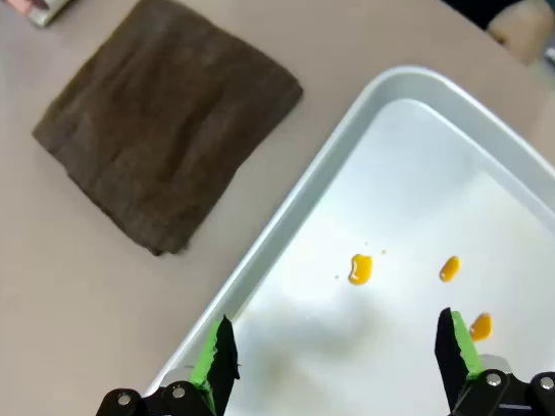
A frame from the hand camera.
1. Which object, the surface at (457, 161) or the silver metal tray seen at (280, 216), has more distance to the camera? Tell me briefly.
Farther: the surface at (457, 161)
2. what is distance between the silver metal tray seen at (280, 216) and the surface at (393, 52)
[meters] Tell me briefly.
Looks like 0.169 m.
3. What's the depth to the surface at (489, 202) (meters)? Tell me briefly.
0.254 m.
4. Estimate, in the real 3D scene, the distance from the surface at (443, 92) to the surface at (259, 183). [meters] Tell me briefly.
roughly 0.153 m
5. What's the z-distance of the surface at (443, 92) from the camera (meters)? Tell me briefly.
The surface at (443, 92) sits about 0.251 m away.
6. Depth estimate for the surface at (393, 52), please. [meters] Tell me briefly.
Close to 0.276 m.
